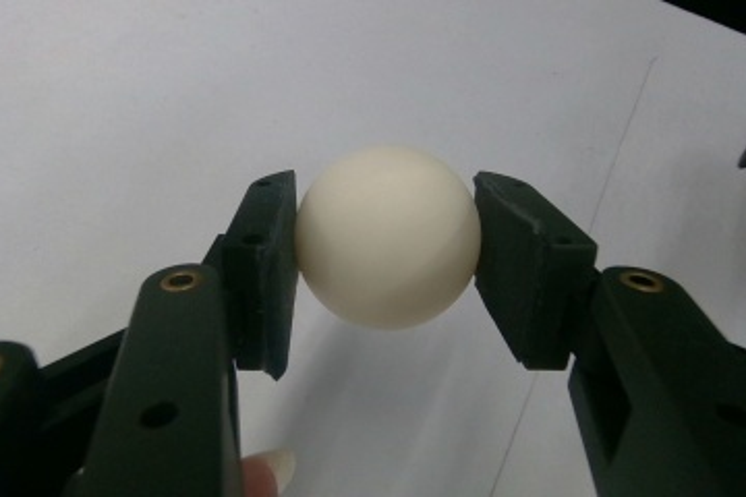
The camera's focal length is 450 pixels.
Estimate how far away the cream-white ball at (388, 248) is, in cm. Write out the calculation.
Physical span: about 4.4 cm
Edge pixels: (388, 145), (388, 328)
Apparent span = 328 - 145 = 183 px
Distance from the camera = focal length * physical span / apparent span = 450 * 4.4 / 183 = 10.8 cm
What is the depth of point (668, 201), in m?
0.204
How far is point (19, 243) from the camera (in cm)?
15.3
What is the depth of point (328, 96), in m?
0.206
